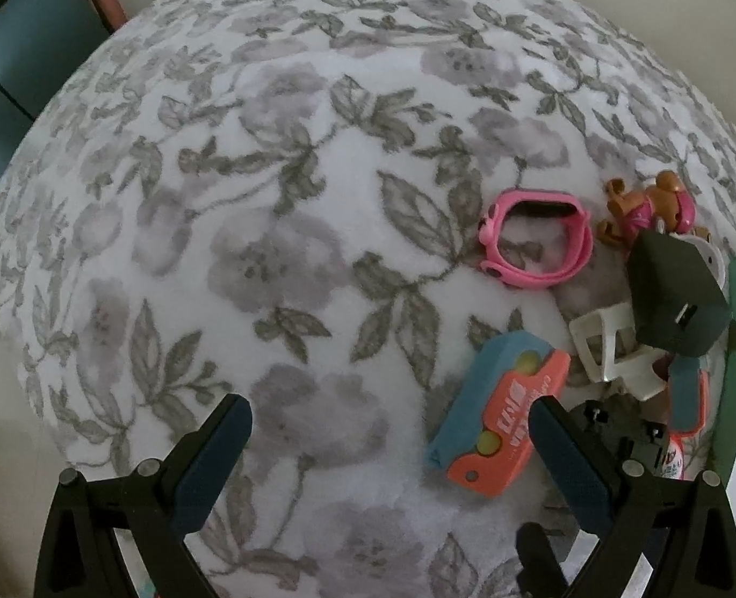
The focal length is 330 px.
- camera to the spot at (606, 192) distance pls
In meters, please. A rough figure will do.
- The spot at (606, 192) sits about 0.16 meters away.
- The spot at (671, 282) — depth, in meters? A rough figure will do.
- About 0.08 meters.
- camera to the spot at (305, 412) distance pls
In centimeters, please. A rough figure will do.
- I'd estimate 15 centimeters.
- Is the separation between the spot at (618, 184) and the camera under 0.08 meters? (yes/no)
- No.
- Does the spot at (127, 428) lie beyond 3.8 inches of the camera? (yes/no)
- Yes.
